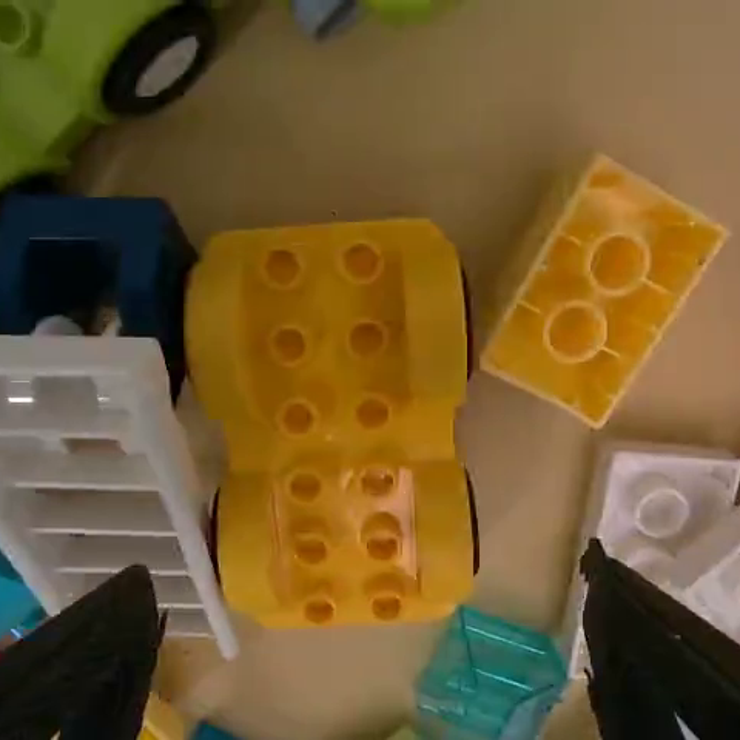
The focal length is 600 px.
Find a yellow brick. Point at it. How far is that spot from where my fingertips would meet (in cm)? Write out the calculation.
Where the fingertips would meet: pixel (372, 594), depth ≈ 9.5 cm
Yellow brick: pixel (603, 292), depth ≈ 12.5 cm
Forward = object depth - fingertip depth = 12.5 - 9.5 = 3.0 cm
Right of the fingertips ≈ 4.8 cm
Down from the fingertips ≈ -5.2 cm
Straight-line distance = sqrt(forward^2 + right^2 + down^2) = sqrt(3.0^2 + 4.8^2 + (-5.2)^2) = 7.7 cm
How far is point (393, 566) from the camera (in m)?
0.140
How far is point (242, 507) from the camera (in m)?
0.134
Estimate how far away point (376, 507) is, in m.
0.136
